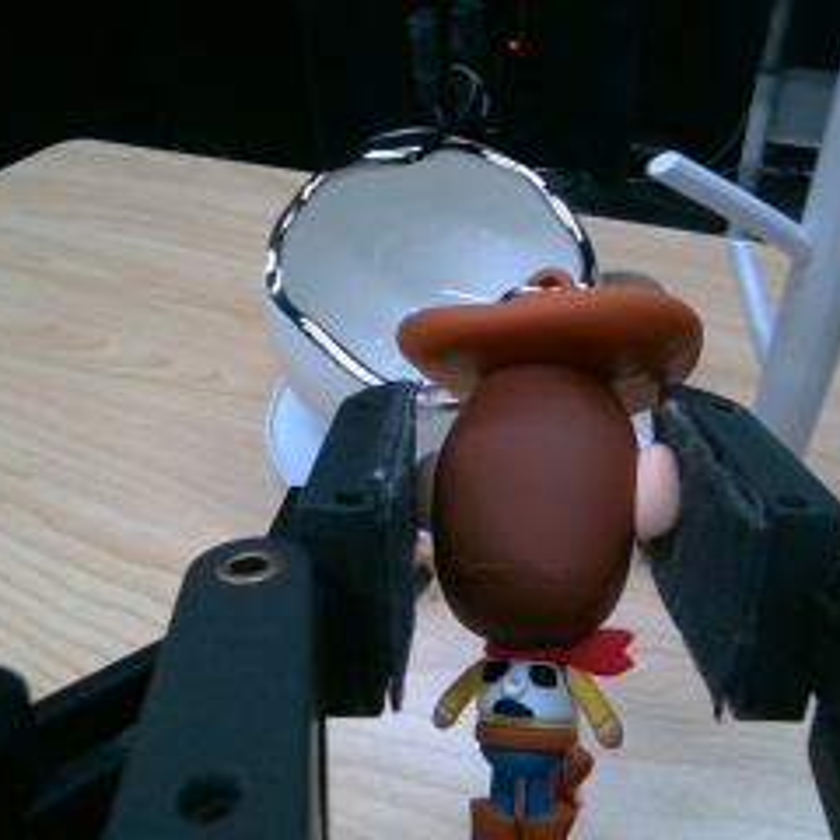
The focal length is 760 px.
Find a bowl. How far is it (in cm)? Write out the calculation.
Location: (418, 229)
Opposite edges: (269, 418), (516, 165)
Span in pixels = √((516 − 269)² + (418 − 165)²) = 354 px
True span ≈ 15.9 cm
Depth = focal length × true span / span in pixels = 760 × 15.9 / 354 = 34.1 cm
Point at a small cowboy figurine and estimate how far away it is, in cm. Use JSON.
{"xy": [558, 358], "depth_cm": 8.3}
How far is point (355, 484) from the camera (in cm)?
7.5
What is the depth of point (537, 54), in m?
1.812
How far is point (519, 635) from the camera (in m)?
0.075
